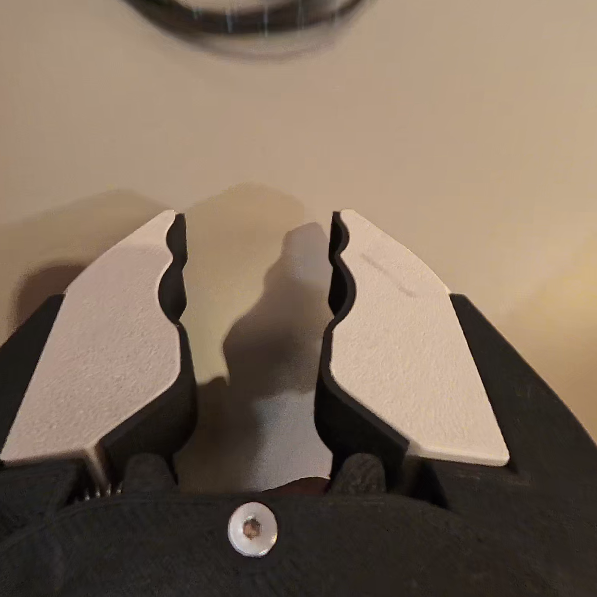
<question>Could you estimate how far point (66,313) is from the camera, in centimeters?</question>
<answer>8.4 cm</answer>
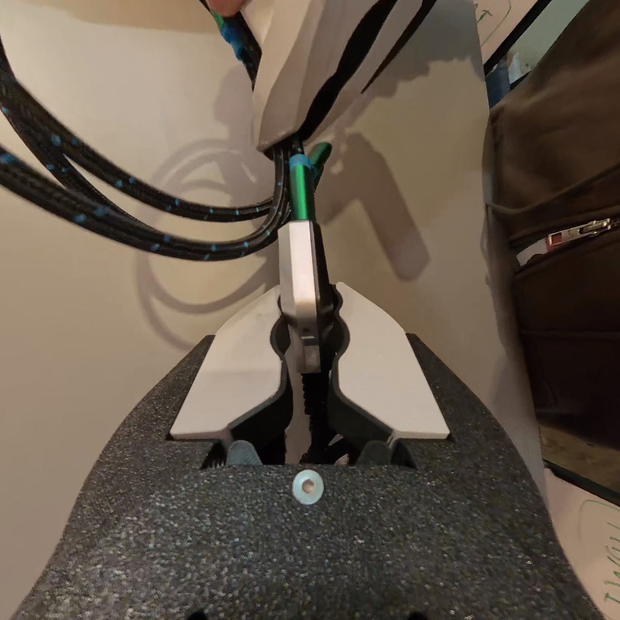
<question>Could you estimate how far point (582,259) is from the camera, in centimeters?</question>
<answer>20.8 cm</answer>
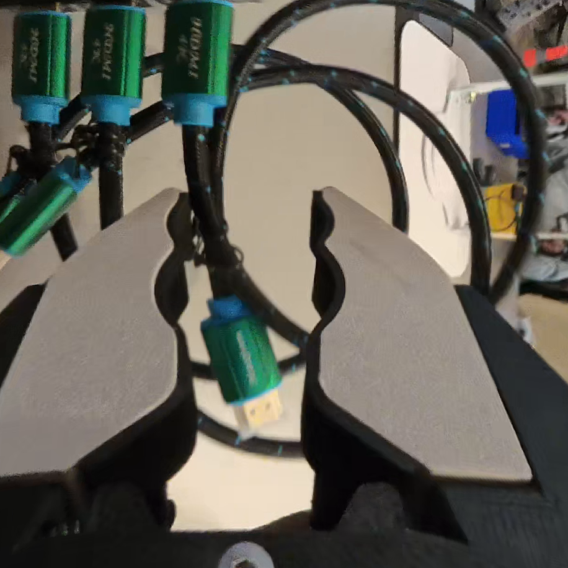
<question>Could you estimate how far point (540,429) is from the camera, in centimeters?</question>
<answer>7.3 cm</answer>
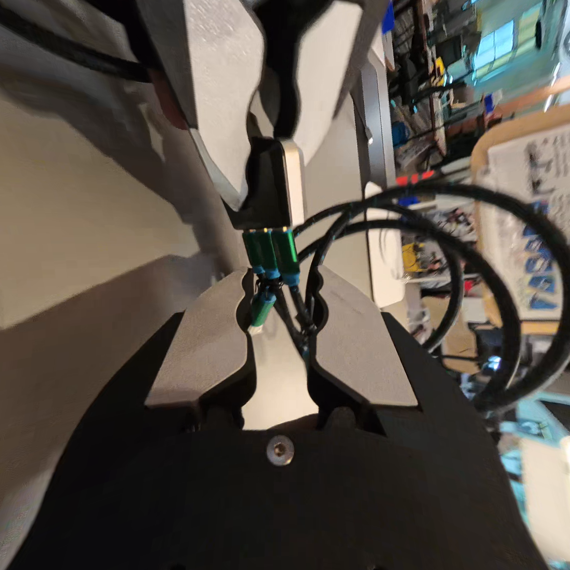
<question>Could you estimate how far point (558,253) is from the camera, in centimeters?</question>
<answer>8.8 cm</answer>
